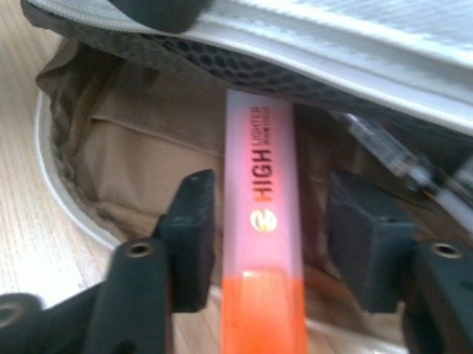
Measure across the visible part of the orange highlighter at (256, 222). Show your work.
Real size ≈ 2.0 cm
Endpoints: (225, 222), (299, 222)
Apparent size = 299 − 225 = 74 px
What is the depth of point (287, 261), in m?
0.080
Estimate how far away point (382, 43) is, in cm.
6.0
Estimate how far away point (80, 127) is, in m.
0.133
